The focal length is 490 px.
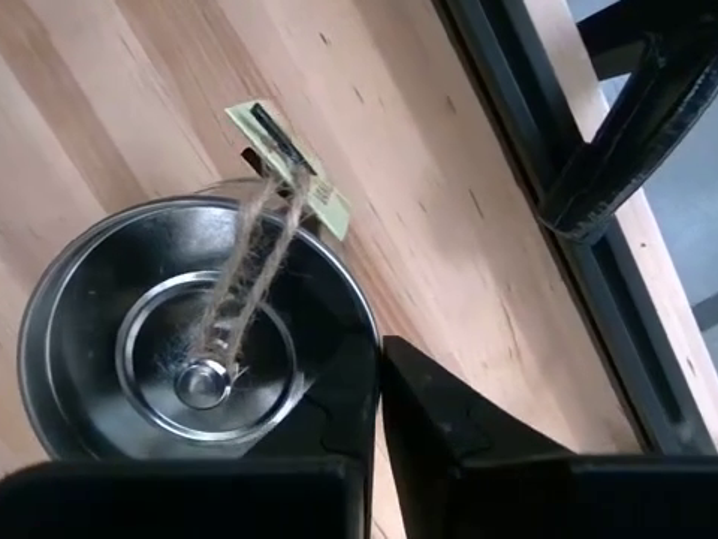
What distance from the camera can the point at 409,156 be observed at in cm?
18.0

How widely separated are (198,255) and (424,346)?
0.368 ft

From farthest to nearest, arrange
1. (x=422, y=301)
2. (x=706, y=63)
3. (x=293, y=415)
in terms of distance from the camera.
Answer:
(x=422, y=301) > (x=706, y=63) > (x=293, y=415)

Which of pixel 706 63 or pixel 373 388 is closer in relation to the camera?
pixel 373 388

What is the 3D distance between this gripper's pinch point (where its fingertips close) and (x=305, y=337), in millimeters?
20

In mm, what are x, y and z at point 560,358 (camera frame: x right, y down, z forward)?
(84, 37, 206)

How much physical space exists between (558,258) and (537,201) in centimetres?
2.5

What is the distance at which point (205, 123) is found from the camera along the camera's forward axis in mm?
169

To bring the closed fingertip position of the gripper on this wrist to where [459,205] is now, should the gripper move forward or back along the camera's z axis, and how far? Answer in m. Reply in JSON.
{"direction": "forward", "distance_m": 0.077}

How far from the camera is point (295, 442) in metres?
0.060

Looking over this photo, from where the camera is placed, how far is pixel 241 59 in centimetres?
16.6

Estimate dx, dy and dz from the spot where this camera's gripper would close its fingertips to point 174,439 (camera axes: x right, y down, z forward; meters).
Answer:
(-0.052, 0.024, 0.009)

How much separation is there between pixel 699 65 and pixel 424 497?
0.149m

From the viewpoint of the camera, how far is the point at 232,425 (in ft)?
0.395

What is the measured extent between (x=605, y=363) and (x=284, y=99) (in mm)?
166

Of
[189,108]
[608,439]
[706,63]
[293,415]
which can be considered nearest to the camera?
[293,415]

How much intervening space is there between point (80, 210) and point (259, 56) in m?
0.085

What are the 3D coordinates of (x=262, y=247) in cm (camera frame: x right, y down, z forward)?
(-2.2, -0.5, 11.0)

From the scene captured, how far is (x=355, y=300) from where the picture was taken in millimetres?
110

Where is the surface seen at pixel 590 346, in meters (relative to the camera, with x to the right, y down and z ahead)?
(0.096, 0.032, 0.206)

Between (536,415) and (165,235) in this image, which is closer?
(165,235)

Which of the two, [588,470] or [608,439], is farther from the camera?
[608,439]

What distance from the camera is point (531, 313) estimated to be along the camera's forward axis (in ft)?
0.656

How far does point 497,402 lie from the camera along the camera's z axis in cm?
20.7

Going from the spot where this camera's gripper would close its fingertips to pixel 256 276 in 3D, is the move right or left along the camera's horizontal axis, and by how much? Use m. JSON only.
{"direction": "left", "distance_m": 0.029}

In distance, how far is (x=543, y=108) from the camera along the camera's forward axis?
17.1 centimetres

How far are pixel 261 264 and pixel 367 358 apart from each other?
3.7 centimetres
